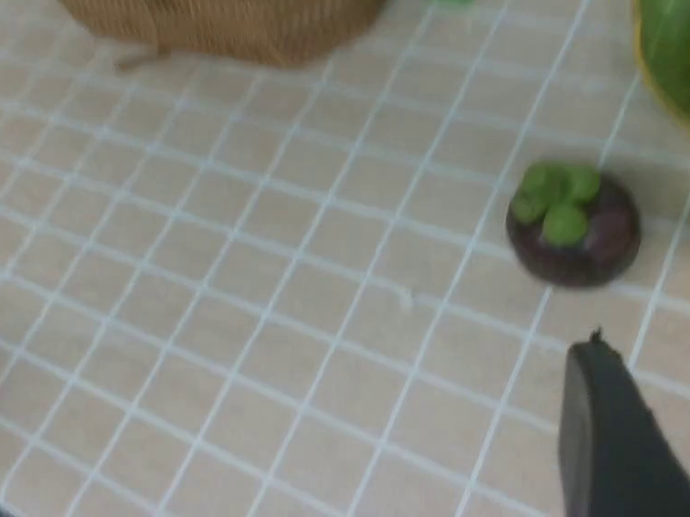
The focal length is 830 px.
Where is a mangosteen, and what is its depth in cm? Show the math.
Location: (573, 216)
Endpoints: (506, 218), (639, 233)
Span in pixels = √((639 - 506)² + (233 - 218)²) = 134 px
Real span ≈ 6.2 cm
Depth = focal length · real span / span in pixels = 830 · 6.2 / 134 = 38.4 cm
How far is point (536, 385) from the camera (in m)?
0.407
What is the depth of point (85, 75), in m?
0.640
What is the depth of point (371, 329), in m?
0.451
